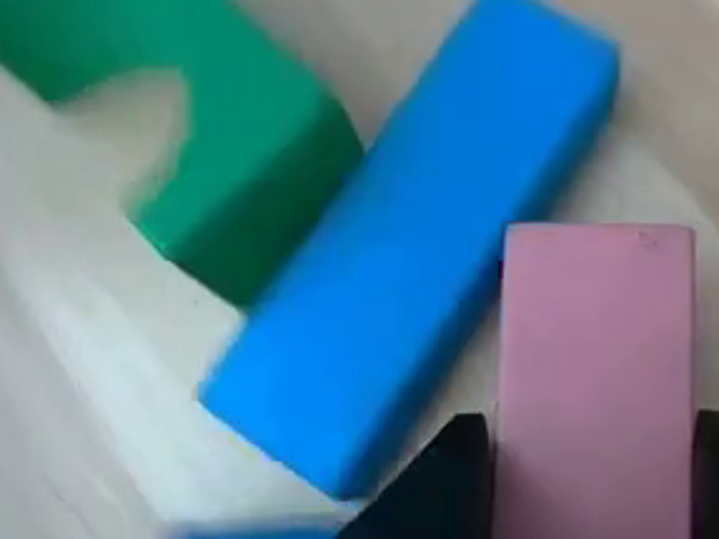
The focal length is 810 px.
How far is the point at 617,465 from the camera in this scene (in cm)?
9.0

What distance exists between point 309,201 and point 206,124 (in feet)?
0.06

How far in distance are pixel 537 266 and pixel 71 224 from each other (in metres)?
0.08

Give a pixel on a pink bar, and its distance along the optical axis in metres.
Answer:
(597, 462), 0.091 metres

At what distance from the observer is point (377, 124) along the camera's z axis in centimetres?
13.9

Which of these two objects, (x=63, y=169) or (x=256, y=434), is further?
(x=63, y=169)

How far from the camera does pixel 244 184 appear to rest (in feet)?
0.36

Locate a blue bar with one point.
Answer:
(417, 236)

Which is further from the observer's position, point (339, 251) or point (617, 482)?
point (339, 251)

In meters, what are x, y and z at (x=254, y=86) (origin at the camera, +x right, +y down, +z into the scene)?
(-0.013, -0.024, 0.114)

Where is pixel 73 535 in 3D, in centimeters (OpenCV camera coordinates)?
(-4.3, 4.0, 12.8)

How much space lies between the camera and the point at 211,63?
0.12 meters

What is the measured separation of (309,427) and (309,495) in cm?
1.7

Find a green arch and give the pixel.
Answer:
(141, 73)

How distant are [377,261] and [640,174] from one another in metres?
0.05

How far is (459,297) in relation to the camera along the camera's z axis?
0.11m

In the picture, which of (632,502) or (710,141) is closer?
(632,502)

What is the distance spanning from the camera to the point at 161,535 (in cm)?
12.5

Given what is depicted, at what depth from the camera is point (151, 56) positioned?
0.396ft

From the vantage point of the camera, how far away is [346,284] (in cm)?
11.5
